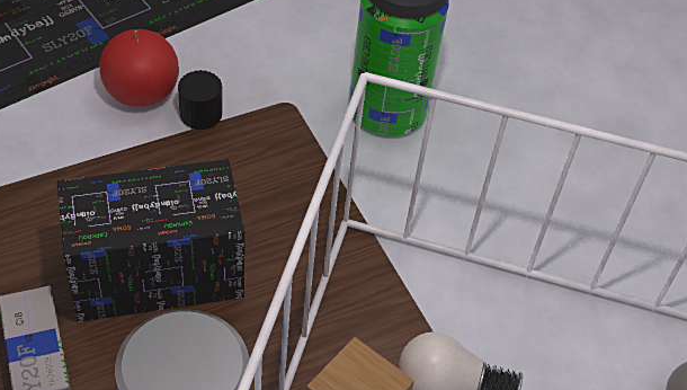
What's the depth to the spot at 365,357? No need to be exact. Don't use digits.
six hundred seventy-nine millimetres
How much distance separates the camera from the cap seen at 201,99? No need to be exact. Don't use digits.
eight hundred twenty-six millimetres
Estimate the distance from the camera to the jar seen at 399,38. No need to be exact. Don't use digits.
seven hundred seventy-five millimetres
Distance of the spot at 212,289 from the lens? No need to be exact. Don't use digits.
seven hundred thirty-seven millimetres
